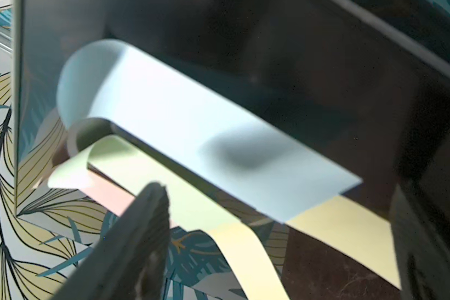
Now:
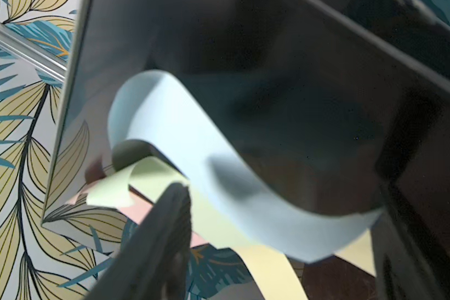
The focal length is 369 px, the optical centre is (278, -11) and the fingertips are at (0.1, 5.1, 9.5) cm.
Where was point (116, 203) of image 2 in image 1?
[77, 184]
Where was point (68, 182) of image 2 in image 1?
[40, 169]
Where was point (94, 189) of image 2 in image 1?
[56, 171]
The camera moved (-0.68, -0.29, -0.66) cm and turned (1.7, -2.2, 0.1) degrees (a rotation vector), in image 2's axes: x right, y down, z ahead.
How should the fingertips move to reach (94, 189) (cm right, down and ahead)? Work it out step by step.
Match in image 1: (56, 171)
Lens distortion: small
Without the rotation = (56, 171) rotated by (-1.7, 2.2, -0.1) degrees = (72, 181)
Shift in x = 72 - 94 = -22 px
Pixels from centre = 72 - 278 = -206 px
Depth = (focal length * move right - pixels from centre * move ahead) / shift = (369 * (-0.68) - (-206) * (-0.66)) / (-22) = (-250.92 - 135.96) / (-22) = -386.88 / (-22) = 17.6 cm
Right of the camera ~ -8.8 cm
Down from the camera ~ 8.9 cm
From the fingertips = (right, down, depth) - fingertips = (-8.8, 8.9, 17.6) - (0.1, 5.1, 9.5) = (-8.9, 3.8, 8.1) cm
If I closed now, would that point be between the fingertips? no
